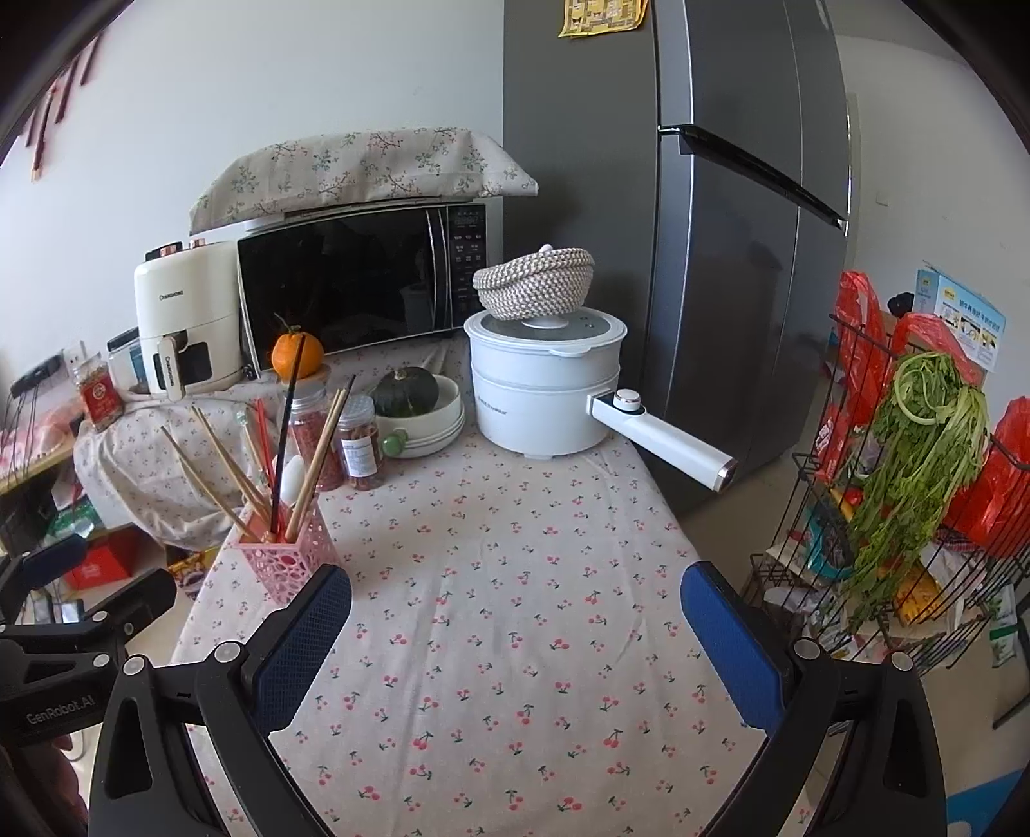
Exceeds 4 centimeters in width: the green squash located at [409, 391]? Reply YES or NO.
YES
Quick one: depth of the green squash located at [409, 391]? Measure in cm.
55.2 centimeters
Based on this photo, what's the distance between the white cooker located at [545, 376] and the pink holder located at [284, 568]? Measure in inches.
14.6 inches
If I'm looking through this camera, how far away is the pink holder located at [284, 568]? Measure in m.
0.315 meters
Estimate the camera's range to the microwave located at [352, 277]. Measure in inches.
22.9 inches
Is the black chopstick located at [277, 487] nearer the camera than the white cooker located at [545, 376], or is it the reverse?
the black chopstick
